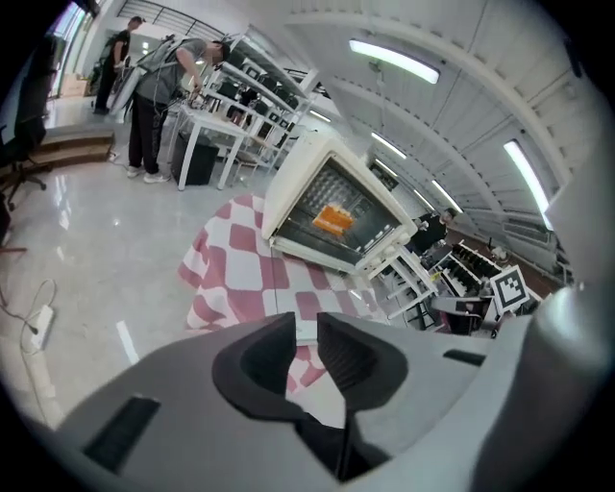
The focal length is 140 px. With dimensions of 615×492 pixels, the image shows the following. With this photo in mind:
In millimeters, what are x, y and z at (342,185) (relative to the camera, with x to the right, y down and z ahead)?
(143, -226, 533)

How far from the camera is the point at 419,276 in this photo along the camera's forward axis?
58.30 inches

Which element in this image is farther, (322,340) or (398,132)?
(398,132)

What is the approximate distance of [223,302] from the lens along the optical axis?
0.715ft

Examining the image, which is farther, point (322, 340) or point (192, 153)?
point (192, 153)

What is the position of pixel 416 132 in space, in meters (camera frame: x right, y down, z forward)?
(2.418, -2.442, 2.218)

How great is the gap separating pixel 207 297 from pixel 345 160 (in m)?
0.355

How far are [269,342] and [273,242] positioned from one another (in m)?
0.282

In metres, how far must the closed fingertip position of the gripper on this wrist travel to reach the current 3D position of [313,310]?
0.209

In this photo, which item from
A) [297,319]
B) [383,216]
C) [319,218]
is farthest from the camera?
[383,216]

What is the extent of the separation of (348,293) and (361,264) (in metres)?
0.125

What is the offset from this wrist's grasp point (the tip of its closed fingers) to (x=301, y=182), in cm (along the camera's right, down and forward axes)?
(-1.6, -16.6, 14.3)

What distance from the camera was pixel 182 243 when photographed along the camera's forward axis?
2.861 feet

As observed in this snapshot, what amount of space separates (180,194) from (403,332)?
1.768m

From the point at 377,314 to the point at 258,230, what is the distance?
46.6 centimetres

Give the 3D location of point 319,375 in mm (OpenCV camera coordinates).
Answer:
(27, 258, 224)

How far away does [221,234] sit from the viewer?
286 mm

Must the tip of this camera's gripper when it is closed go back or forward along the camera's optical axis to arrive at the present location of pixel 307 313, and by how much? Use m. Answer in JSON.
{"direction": "forward", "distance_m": 0.171}

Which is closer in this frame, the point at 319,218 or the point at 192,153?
the point at 319,218

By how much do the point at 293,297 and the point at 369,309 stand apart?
291 millimetres

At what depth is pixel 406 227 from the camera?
0.397 metres

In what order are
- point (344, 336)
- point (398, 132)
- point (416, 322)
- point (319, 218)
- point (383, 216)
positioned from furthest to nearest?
point (398, 132) → point (416, 322) → point (383, 216) → point (319, 218) → point (344, 336)

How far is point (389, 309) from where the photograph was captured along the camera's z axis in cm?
205.0

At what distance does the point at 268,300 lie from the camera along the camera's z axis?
25.3 centimetres

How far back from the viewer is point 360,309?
399 millimetres

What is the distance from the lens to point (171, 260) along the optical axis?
747 millimetres

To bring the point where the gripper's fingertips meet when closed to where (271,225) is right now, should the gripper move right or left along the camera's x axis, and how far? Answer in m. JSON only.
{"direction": "left", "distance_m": 0.084}
